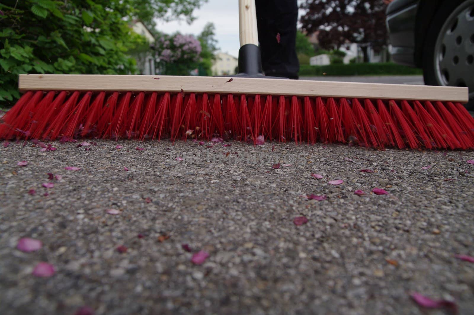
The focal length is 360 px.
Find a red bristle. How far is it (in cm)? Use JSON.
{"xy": [416, 124], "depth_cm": 48.3}
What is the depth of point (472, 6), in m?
0.53
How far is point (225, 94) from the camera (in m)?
0.49
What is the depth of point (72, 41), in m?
0.61
